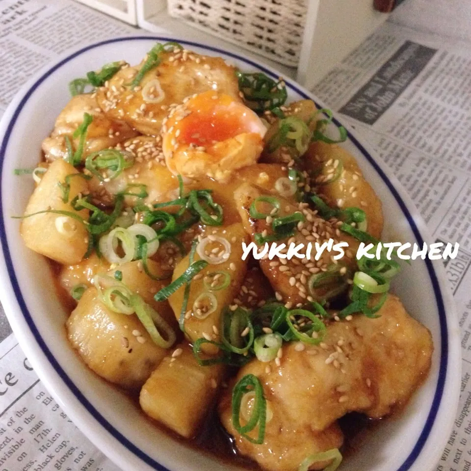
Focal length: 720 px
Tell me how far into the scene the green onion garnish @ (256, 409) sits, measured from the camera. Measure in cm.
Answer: Estimated at 23.7 centimetres.
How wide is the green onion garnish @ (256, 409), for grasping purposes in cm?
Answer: Close to 1.1 centimetres.
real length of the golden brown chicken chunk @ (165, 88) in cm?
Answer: I'd say 6.0 centimetres.
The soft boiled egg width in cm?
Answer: My estimate is 4.2 centimetres.
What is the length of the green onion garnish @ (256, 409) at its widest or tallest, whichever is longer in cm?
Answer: close to 2.3 centimetres
